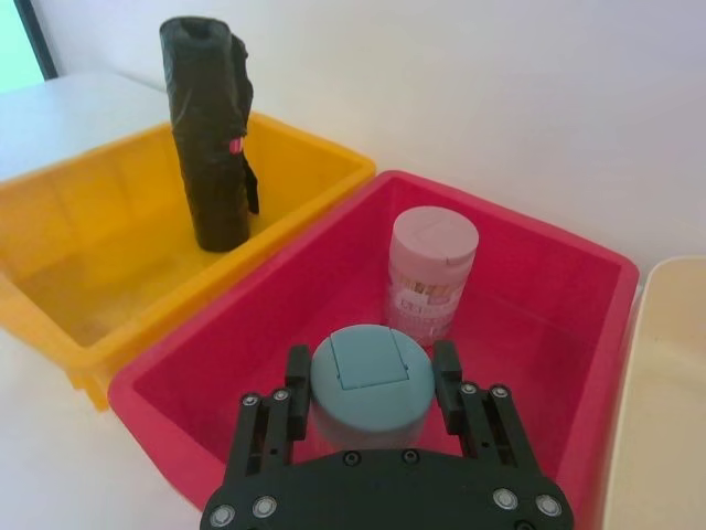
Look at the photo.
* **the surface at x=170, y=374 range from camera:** 19.8cm
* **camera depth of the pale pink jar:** 24.0cm
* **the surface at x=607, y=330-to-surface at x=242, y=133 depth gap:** 7.4cm
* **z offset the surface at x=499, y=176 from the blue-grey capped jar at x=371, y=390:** 22.0cm
